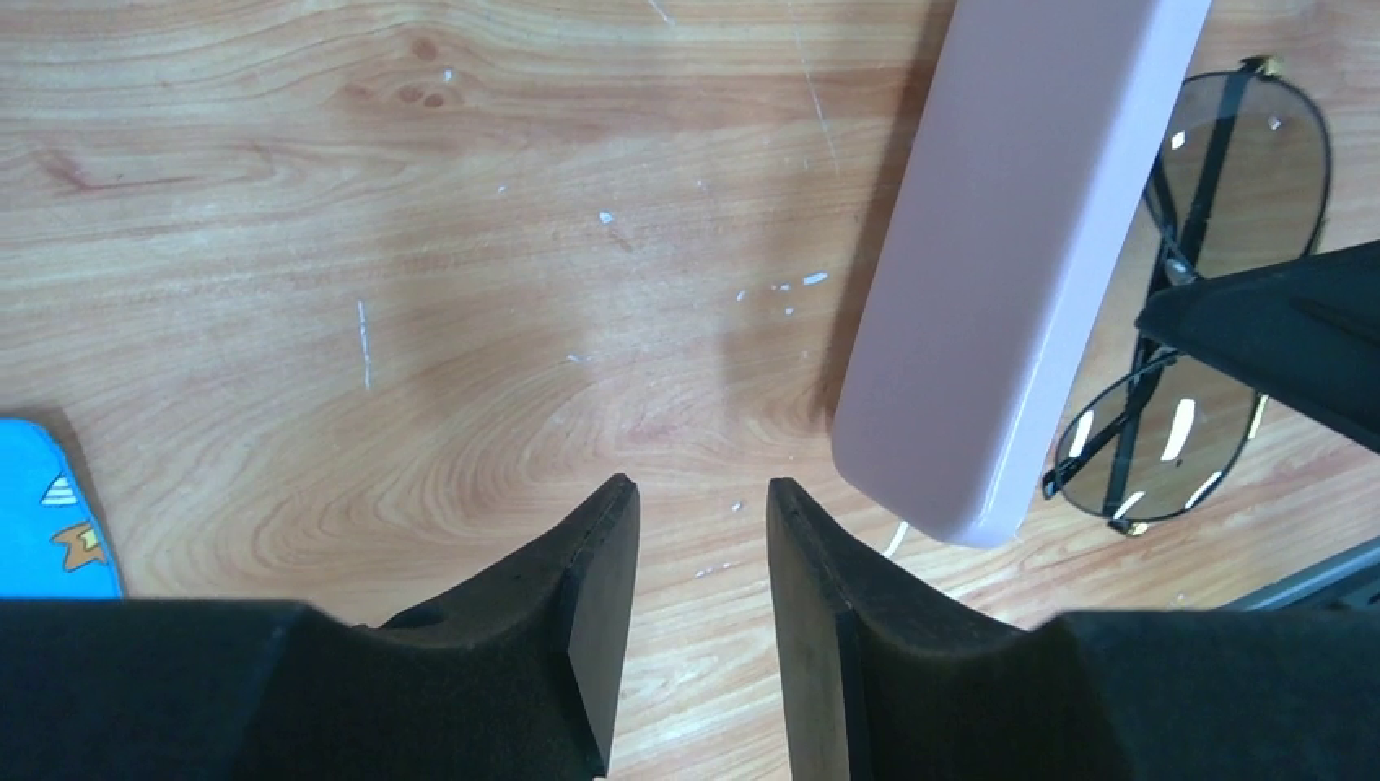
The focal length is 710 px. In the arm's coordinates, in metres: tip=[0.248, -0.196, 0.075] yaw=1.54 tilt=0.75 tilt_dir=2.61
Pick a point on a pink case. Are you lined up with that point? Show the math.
Pink case: pixel (1061, 72)
Where the gripper would land if lowered vertically: (611, 411)
Offset right in the image ≈ 0.086 m
Offset up in the image ≈ 0.090 m
Image right, in the arm's axes = (cos(yaw), sin(yaw)) = (cos(1.54), sin(1.54)) = (0.031, 1.000)
Image up, in the arm's axes = (-sin(yaw), cos(yaw)) = (-1.000, 0.031)
Move = offset right * image right + offset up * image up = 0.086 * (0.031, 1.000) + 0.090 * (-1.000, 0.031) = (-0.087, 0.089) m
Target = tip + move = (0.248, -0.196) + (-0.087, 0.089) = (0.161, -0.107) m
Distance to move = sqrt((-0.087)^2 + 0.089^2) = 0.124 m
Lined up (within 0.02 m)? 0.124 >= 0.02, so no
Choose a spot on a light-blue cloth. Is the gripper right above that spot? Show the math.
Light-blue cloth: pixel (54, 549)
Where the gripper would land if lowered vertically: (611, 411)
Offset right in the image ≈ -0.133 m
Offset up in the image ≈ -0.020 m
Image right, in the arm's axes = (cos(yaw), sin(yaw)) = (cos(1.54), sin(1.54)) = (0.031, 1.000)
Image up, in the arm's axes = (-sin(yaw), cos(yaw)) = (-1.000, 0.031)
Move = offset right * image right + offset up * image up = -0.133 * (0.031, 1.000) + (-0.020) * (-1.000, 0.031) = (0.016, -0.134) m
Target = tip + move = (0.248, -0.196) + (0.016, -0.134) = (0.264, -0.330) m
Distance to move = sqrt(0.016^2 + (-0.134)^2) = 0.135 m
Lined up (within 0.02 m)? 0.135 >= 0.02, so no
